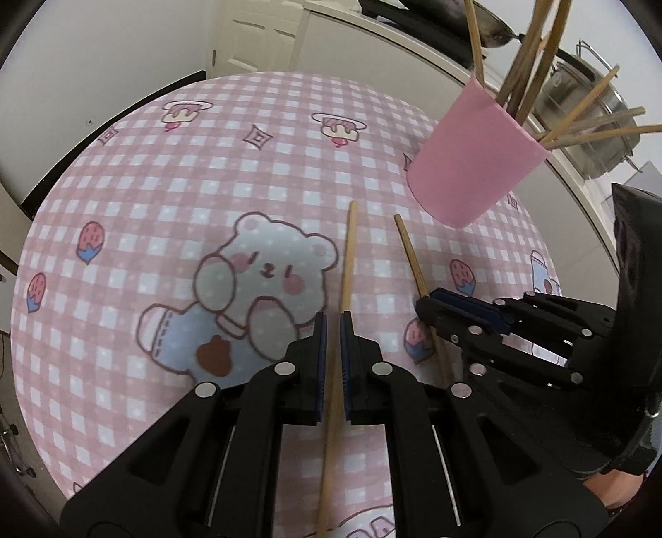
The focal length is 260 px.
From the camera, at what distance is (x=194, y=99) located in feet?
0.626

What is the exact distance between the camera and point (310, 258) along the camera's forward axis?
153mm

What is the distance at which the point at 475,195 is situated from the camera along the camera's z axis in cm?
16.7

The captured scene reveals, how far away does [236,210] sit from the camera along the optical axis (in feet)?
0.502

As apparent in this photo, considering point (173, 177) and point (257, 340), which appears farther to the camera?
point (173, 177)

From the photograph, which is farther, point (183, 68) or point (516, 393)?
point (183, 68)

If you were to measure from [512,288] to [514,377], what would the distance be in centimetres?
15.1

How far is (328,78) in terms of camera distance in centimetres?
26.5

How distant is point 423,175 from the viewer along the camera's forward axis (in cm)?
19.0

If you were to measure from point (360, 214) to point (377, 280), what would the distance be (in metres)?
0.050

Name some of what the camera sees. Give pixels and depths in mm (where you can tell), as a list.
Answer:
- dark pan [454, 24]
- steel pot [607, 153]
- pink cup [471, 165]: 150 mm
- pink checked tablecloth [165, 186]: 145 mm

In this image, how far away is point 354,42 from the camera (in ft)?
1.133

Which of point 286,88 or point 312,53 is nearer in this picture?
point 286,88

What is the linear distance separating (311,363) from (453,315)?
9.0 cm

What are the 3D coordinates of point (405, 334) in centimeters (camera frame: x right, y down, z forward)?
(4.4, 4.9, 14.8)

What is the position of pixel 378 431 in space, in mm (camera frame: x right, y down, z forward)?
(25, 98, 117)

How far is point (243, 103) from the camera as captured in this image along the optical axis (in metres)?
0.203

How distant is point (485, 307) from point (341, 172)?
0.462ft
